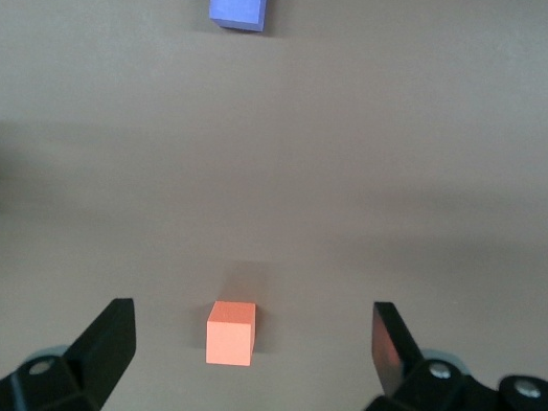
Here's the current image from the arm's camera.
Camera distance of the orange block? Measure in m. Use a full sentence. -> The camera is separated from the orange block by 0.548 metres.
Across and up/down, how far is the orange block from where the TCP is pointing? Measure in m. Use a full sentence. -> To face the orange block head-on, the hand should translate 0.060 metres left and 0.216 metres down.
